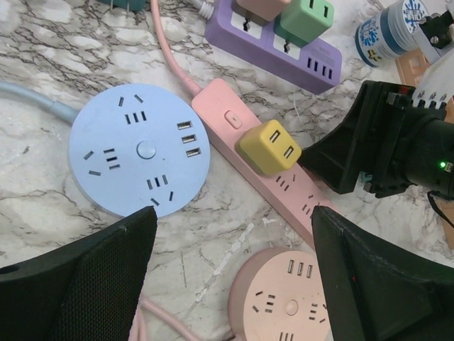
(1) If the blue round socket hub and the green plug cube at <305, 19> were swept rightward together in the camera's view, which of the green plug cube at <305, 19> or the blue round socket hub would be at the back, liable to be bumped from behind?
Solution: the blue round socket hub
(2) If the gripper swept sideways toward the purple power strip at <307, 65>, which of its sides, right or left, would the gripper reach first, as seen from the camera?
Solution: left
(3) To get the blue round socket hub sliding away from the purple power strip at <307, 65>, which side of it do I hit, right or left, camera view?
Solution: right
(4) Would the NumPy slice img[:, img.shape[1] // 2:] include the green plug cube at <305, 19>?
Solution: yes
